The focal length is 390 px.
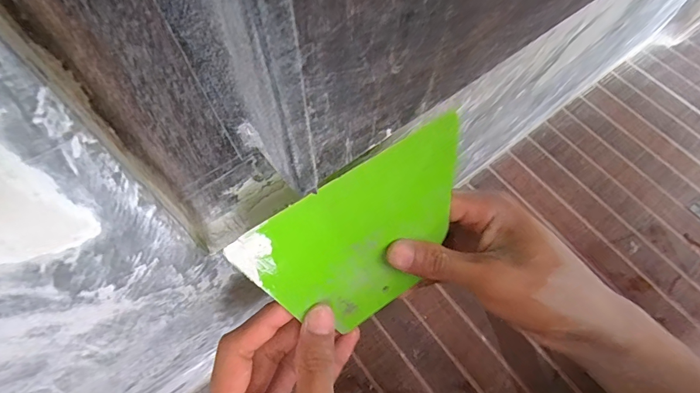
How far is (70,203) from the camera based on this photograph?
0.107 meters

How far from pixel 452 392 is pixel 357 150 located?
331mm

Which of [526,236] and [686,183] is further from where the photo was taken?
[686,183]

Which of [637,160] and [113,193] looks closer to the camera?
[113,193]

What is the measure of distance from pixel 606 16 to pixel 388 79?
0.301m

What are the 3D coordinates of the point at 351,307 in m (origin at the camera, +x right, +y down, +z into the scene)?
(0.001, 0.063, 0.222)

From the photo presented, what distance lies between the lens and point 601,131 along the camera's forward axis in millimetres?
547

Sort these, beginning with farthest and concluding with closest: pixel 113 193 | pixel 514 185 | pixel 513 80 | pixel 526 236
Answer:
pixel 514 185, pixel 513 80, pixel 526 236, pixel 113 193

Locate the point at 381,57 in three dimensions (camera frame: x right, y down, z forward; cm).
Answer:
(1.0, -4.3, 12.1)

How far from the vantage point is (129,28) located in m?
0.096

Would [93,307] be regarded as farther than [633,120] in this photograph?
No

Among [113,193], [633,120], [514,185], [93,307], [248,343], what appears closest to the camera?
[113,193]

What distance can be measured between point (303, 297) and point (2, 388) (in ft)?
0.418

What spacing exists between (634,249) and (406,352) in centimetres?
30.5

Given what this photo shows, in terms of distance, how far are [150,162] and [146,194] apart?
1.4 centimetres

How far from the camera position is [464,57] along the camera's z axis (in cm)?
15.7

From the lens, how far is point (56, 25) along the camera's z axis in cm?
8.5

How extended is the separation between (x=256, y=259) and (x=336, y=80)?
0.294 ft

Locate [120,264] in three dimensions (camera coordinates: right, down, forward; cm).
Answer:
(-8.5, 2.5, 14.4)

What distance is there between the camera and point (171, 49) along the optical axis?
10.8cm

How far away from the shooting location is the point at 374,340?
405 mm

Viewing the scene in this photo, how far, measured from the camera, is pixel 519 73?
291 mm

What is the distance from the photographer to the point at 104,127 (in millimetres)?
112
